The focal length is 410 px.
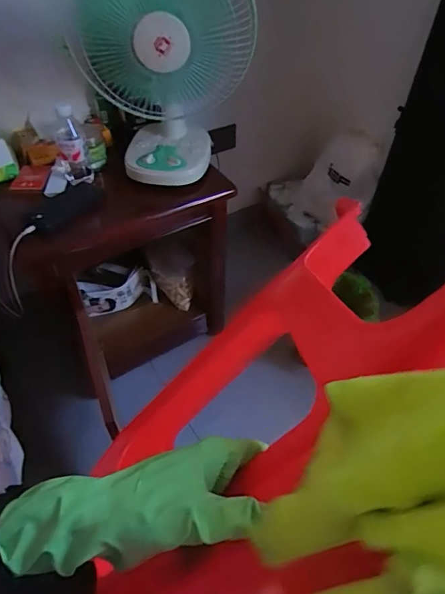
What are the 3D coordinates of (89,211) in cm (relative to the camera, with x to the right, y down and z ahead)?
(-27.6, -17.9, 86.3)

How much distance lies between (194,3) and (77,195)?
0.456m

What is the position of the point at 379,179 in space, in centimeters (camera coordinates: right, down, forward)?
(51.8, -38.7, 131.0)

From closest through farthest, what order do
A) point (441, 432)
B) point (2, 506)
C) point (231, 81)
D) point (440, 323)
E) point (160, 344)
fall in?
point (441, 432) < point (440, 323) < point (2, 506) < point (231, 81) < point (160, 344)

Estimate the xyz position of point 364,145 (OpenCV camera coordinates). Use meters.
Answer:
(0.454, -0.485, 1.261)

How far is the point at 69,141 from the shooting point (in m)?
0.835

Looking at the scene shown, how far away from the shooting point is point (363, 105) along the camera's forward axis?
1.673 m

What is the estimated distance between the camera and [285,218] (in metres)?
1.565

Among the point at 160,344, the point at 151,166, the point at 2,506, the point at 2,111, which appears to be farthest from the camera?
the point at 160,344

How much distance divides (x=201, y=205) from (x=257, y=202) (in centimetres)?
76.2

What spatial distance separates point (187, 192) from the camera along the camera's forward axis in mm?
921

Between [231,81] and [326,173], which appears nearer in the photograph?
[231,81]

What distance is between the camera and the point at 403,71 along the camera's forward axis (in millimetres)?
1554

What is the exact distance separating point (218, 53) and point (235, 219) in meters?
0.915

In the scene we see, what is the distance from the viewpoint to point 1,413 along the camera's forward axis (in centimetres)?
78.1

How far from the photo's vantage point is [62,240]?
83.9cm

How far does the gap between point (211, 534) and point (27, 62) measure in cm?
98.9

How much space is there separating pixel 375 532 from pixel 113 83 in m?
0.808

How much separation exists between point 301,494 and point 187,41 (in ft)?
2.265

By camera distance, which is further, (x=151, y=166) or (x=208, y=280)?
(x=208, y=280)

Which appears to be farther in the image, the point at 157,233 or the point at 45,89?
the point at 45,89

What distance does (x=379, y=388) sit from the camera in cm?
23.2

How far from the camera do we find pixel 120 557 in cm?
26.9
